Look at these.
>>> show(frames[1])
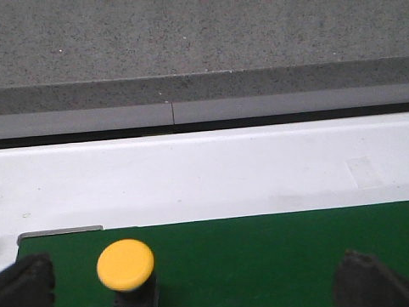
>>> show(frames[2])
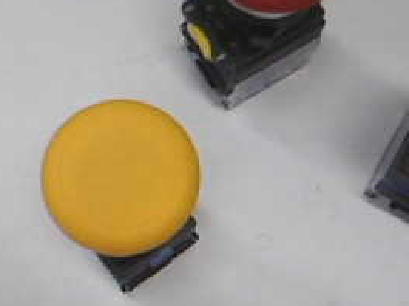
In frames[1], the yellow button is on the left.
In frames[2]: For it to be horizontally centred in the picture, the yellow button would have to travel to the right.
